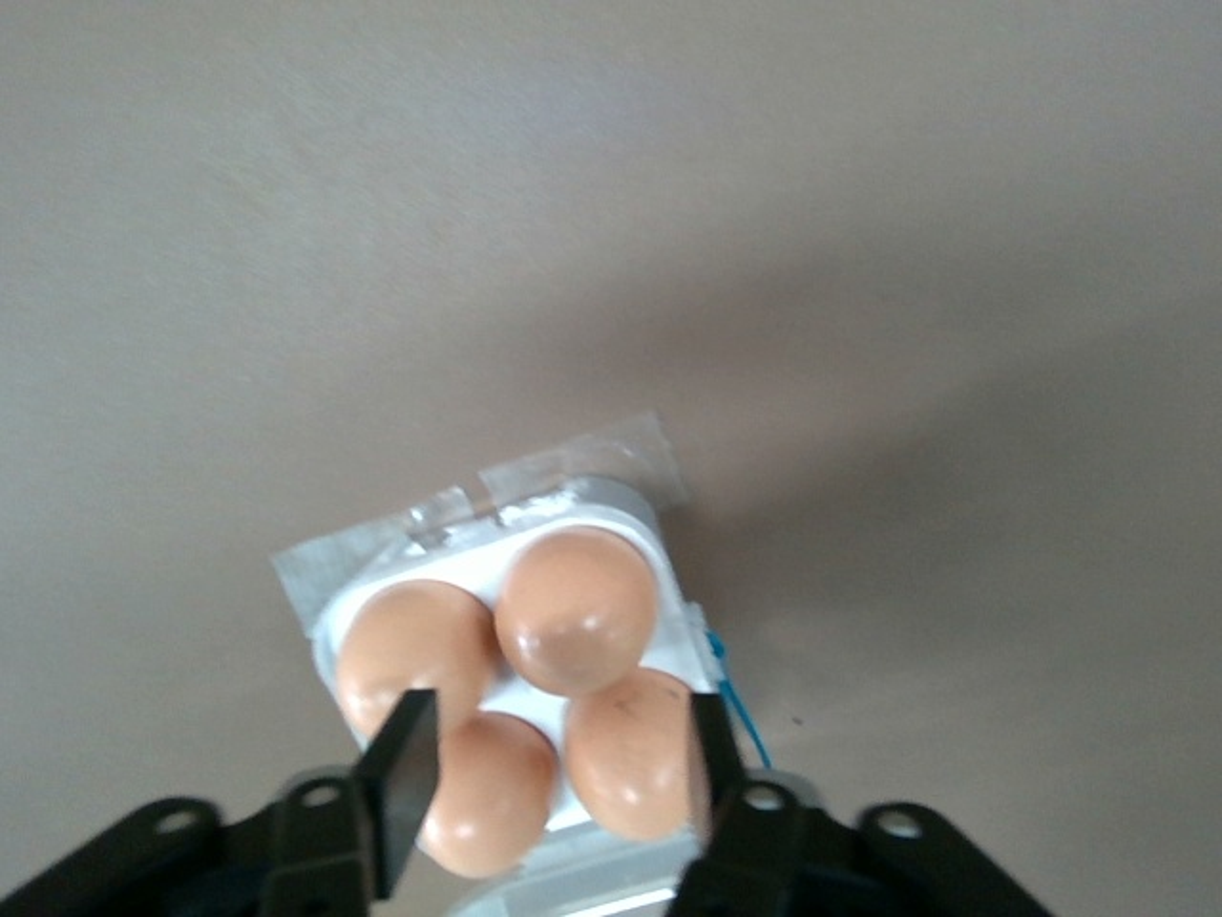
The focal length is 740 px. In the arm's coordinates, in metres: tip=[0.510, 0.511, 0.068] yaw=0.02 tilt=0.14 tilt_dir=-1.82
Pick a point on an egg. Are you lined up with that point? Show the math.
Egg: at (579, 606)
Where the gripper would land: (575, 676)
Error right in the picture ~ 0.002 m
Error up in the picture ~ 0.018 m
Picture right, in the arm's axes = (cos(yaw), sin(yaw)) = (cos(0.02), sin(0.02)) = (1.000, 0.020)
Picture up, in the arm's axes = (-sin(yaw), cos(yaw)) = (-0.020, 1.000)
Move = error right * picture right + error up * picture up = 0.002 * (1.000, 0.020) + 0.018 * (-0.020, 1.000) = (0.002, 0.018) m
Target = tip + move = (0.510, 0.511) + (0.002, 0.018) = (0.512, 0.529) m
Distance to move = sqrt(0.002**2 + 0.018**2) = 0.018 m
Lined up (within 0.02 m)? 0.018 < 0.02, so yes
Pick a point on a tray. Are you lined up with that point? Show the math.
Tray: at (623, 514)
Where the gripper would land: (575, 676)
Error right in the picture ~ 0.013 m
Error up in the picture ~ 0.035 m
Picture right, in the arm's axes = (cos(yaw), sin(yaw)) = (cos(0.02), sin(0.02)) = (1.000, 0.020)
Picture up, in the arm's axes = (-sin(yaw), cos(yaw)) = (-0.020, 1.000)
Move = error right * picture right + error up * picture up = 0.013 * (1.000, 0.020) + 0.035 * (-0.020, 1.000) = (0.012, 0.035) m
Target = tip + move = (0.510, 0.511) + (0.012, 0.035) = (0.522, 0.546) m
Distance to move = sqrt(0.012**2 + 0.035**2) = 0.037 m
Lined up (within 0.02 m)? 0.037 >= 0.02, so no
